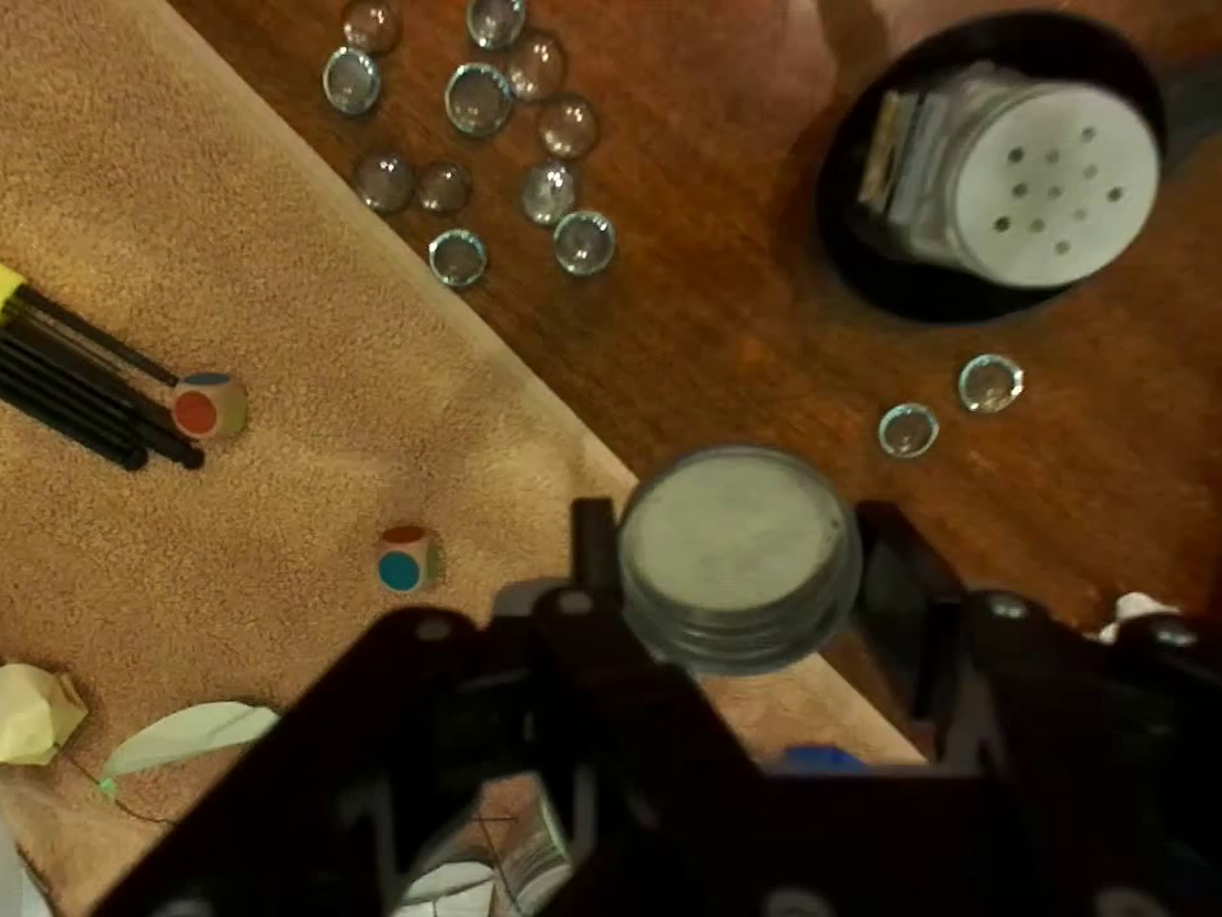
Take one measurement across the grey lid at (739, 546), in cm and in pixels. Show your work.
Actual span ≈ 4.5 cm
Endpoints: (739, 446), (739, 675)
Apparent span = 675 - 446 = 229 px
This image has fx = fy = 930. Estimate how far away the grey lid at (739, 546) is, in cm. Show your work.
Depth = focal length × actual span / apparent span = 930 × 4.5 / 229 = 18.3 cm
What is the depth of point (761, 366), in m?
0.324
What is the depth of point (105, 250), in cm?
33.1
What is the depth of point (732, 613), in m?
0.176
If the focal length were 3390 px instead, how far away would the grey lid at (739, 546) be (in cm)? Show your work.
Depth = focal length × actual span / apparent span = 3390 × 4.5 / 229 = 66.6 cm
